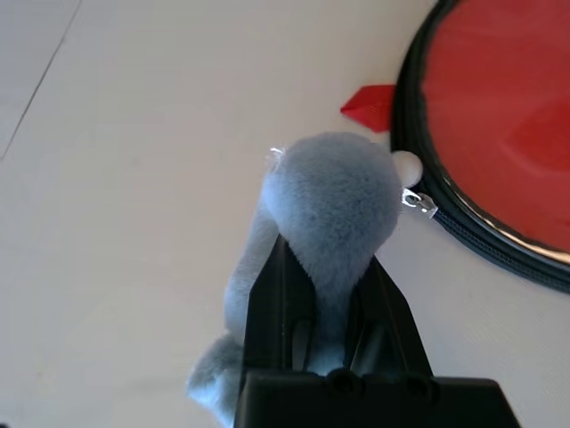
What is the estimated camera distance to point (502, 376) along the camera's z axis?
0.497 feet
